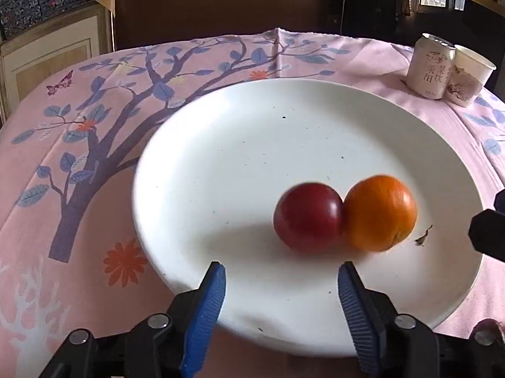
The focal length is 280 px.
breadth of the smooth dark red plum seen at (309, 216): 3.9 centimetres
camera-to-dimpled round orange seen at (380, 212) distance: 14.2 centimetres
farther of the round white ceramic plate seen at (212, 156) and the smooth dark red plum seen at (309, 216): The round white ceramic plate
